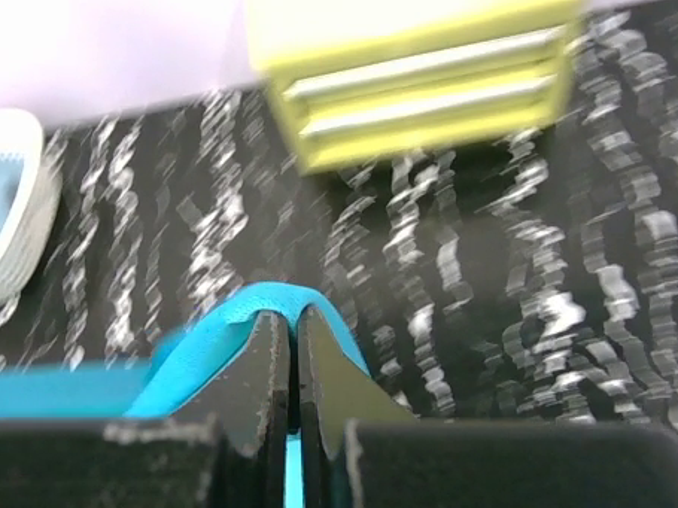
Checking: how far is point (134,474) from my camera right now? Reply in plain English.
Maybe 0.031 meters.
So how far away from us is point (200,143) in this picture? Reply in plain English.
Point (200,143) sits about 0.718 meters away.
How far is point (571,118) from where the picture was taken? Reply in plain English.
Point (571,118) sits about 0.636 meters away.
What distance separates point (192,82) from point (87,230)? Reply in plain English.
Around 0.227 meters.
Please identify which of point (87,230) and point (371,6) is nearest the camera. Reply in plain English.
Point (371,6) is closer.
